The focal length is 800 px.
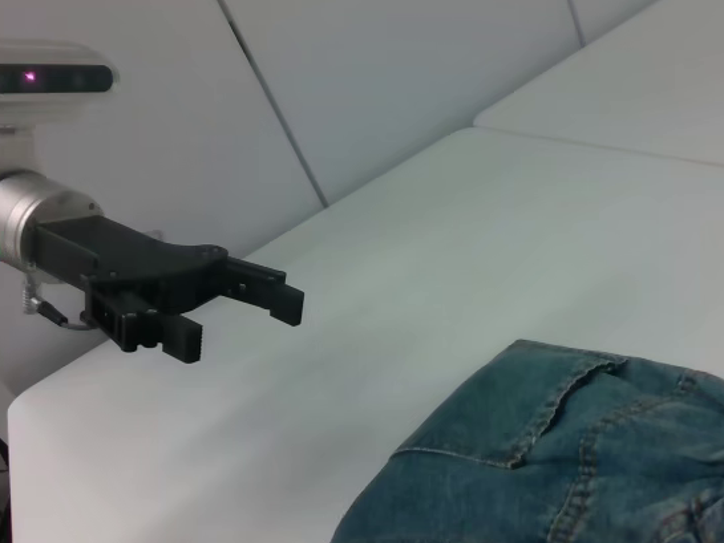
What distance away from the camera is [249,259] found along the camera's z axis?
2.991 feet

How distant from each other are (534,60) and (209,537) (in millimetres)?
730

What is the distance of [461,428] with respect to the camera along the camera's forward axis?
0.47 m

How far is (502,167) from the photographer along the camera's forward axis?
2.659 feet

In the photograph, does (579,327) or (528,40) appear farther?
(528,40)

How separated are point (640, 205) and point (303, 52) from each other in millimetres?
421

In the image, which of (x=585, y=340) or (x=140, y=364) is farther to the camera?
(x=140, y=364)

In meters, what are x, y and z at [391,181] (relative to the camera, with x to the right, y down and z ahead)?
(0.034, -0.104, 0.924)

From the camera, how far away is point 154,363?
77.3 cm

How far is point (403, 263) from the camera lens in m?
0.72

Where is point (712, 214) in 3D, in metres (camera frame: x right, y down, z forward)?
(0.247, -0.040, 0.561)

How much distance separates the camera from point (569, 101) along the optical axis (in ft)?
2.91

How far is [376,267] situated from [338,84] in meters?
0.26

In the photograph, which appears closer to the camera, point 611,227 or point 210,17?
point 611,227

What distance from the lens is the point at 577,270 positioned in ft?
1.90

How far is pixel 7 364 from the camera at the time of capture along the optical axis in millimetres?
852

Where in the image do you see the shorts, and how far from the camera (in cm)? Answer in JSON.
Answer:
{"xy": [587, 510], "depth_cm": 37.8}

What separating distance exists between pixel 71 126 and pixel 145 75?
3.44 inches
